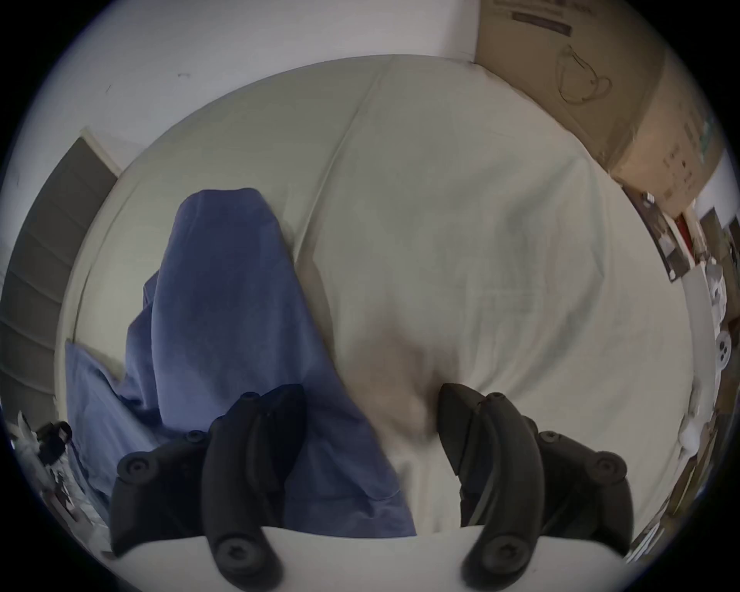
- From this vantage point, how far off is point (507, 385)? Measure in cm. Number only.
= 8.9
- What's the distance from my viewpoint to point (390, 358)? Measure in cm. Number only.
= 9.9
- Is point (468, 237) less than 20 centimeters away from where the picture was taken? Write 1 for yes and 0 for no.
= 1
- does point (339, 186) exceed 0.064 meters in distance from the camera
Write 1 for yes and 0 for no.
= 1
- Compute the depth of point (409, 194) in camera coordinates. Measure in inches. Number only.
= 5.2
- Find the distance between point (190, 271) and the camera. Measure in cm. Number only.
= 12.4
